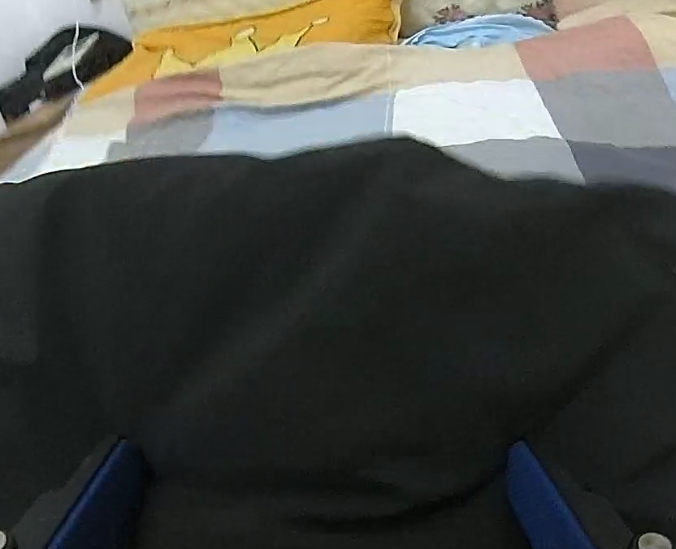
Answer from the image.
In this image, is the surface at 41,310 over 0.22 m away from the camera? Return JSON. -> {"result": false}
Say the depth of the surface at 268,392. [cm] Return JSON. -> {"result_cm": 10.4}
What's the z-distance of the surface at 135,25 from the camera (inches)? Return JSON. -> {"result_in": 42.2}
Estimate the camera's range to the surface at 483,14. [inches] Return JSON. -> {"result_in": 33.3}
